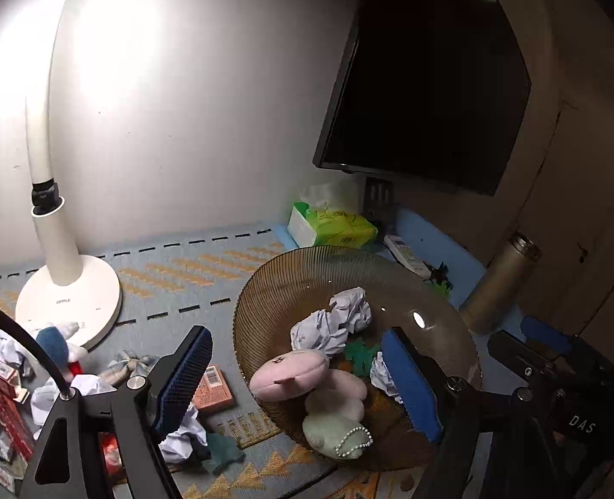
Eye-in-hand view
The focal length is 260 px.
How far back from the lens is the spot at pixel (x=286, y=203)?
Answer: Roughly 0.465 m.
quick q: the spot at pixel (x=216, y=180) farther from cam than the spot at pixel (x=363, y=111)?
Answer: Yes.
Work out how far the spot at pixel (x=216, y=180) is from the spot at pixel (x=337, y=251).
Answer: Roughly 0.203 m.
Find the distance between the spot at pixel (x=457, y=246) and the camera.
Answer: Roughly 0.473 m.
